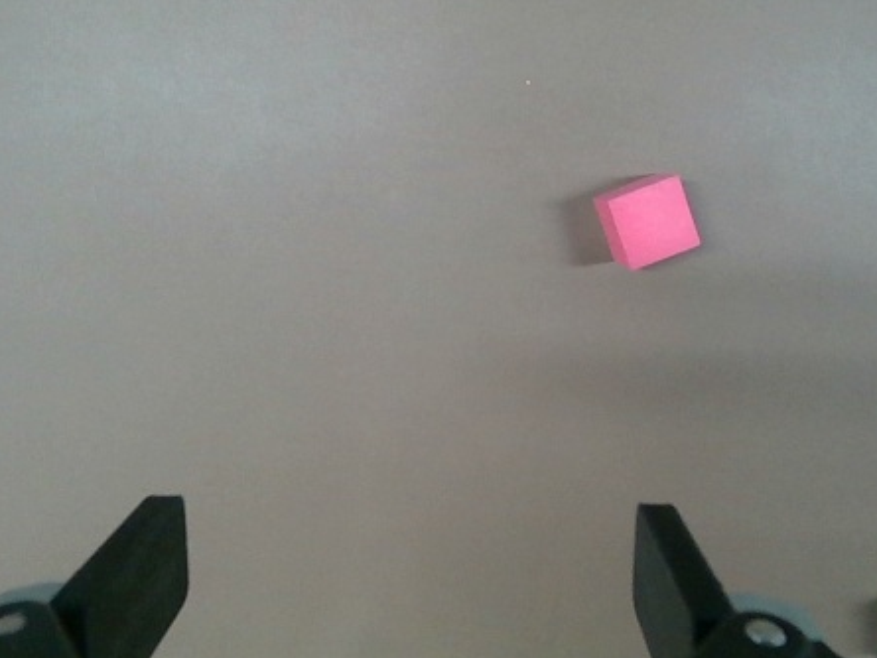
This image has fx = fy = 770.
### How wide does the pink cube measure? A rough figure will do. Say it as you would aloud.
seven centimetres

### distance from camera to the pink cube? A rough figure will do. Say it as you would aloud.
sixty centimetres

